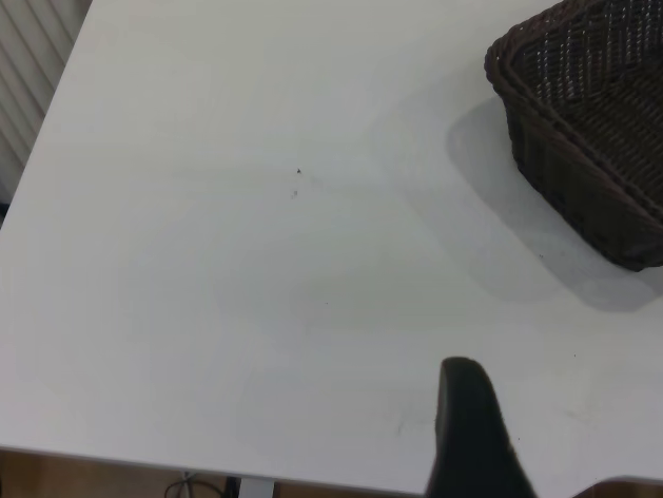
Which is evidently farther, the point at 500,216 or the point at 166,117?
the point at 166,117

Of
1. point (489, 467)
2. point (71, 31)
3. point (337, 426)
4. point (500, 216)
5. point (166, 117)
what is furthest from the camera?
point (71, 31)

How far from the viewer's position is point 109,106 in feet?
1.783

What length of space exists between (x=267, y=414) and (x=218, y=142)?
22.6 centimetres

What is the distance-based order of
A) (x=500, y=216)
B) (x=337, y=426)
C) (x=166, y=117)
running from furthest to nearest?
(x=166, y=117) → (x=500, y=216) → (x=337, y=426)

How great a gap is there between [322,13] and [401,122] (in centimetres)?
14.2

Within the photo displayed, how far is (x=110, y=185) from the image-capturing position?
507mm

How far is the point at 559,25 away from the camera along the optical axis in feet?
1.562

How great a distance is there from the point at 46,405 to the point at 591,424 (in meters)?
0.353

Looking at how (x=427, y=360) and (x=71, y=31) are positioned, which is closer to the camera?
(x=427, y=360)

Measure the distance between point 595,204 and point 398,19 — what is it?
26.5 cm

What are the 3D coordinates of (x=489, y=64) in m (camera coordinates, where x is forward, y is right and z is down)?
(0.439, 0.107, -0.124)

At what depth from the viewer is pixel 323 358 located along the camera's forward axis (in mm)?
438

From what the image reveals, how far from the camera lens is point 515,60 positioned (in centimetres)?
45.5

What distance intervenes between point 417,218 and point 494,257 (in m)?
0.064

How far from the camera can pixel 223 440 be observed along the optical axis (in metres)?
0.414

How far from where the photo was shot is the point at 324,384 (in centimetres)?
43.0

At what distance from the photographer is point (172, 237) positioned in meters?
0.484

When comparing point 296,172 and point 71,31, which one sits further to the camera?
point 71,31

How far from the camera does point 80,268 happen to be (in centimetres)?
47.3

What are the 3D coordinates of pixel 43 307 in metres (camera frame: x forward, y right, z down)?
(0.459, -0.202, 0.041)

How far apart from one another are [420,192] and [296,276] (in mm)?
119

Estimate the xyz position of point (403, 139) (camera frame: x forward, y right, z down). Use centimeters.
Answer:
(52.6, 5.8, -8.9)
